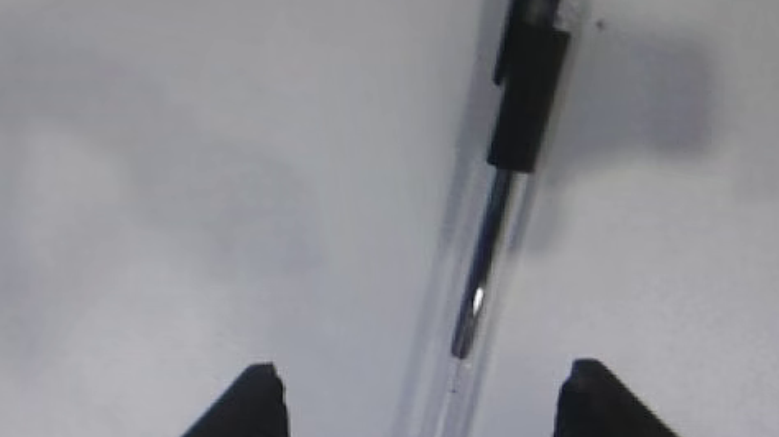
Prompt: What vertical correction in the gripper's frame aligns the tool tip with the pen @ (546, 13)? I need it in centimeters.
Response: 4.3 cm up

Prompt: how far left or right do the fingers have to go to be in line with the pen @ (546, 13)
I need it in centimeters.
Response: 2.8 cm to the right

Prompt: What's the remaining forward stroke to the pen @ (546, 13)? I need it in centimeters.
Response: About 6.6 cm

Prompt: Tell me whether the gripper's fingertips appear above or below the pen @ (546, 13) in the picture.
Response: Below

